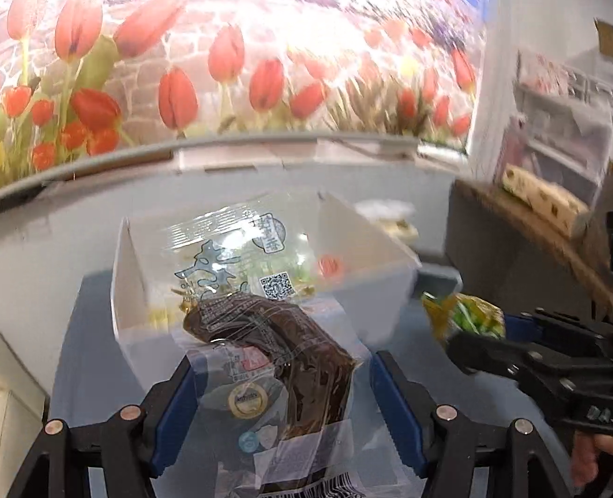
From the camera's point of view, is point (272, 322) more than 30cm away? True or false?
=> false
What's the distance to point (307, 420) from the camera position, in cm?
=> 9.4cm
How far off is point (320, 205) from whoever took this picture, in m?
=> 0.437m
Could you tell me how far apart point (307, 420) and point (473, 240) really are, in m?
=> 0.969m
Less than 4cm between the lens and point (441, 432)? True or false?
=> false
